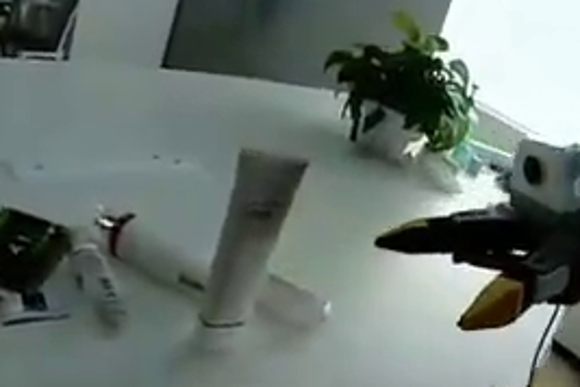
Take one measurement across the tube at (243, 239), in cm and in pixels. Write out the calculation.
True span ≈ 4.2 cm
Endpoints: (221, 232), (273, 249)
Apparent span = √((273 - 221)² + (249 - 232)²) = 55 px
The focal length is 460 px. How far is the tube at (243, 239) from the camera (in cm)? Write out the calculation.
Depth = focal length × true span / apparent span = 460 × 4.2 / 55 = 35.1 cm
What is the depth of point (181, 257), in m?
0.444
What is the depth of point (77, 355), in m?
0.339
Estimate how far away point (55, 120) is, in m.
0.743
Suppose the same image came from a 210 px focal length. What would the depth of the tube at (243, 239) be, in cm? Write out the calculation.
Depth = focal length × true span / apparent span = 210 × 4.2 / 55 = 16.0 cm
